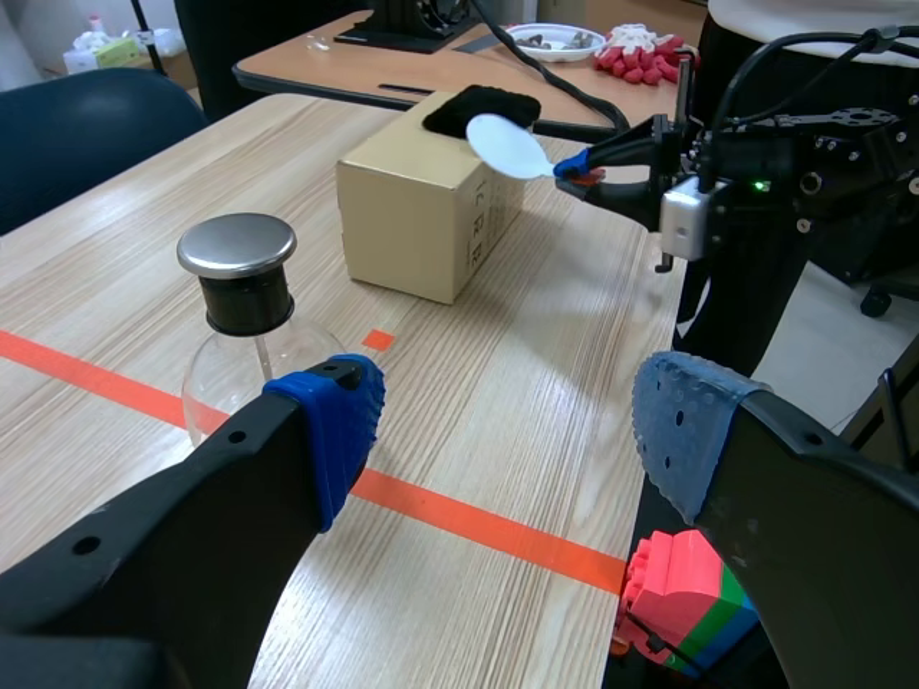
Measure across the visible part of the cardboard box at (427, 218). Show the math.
True size ≈ 13.3 cm
Opposite edges: (366, 141), (472, 275)
Apparent size = √((472 − 366)² + (275 − 141)²) = 171 px
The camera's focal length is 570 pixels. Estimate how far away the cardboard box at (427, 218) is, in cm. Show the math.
Depth = focal length × true size / apparent size = 570 × 13.3 / 171 = 44.3 cm
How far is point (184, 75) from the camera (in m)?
1.91
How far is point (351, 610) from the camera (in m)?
0.28
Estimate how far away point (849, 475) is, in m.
0.08
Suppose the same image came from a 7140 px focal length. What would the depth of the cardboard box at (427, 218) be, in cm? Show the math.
Depth = focal length × true size / apparent size = 7140 × 13.3 / 171 = 555.3 cm
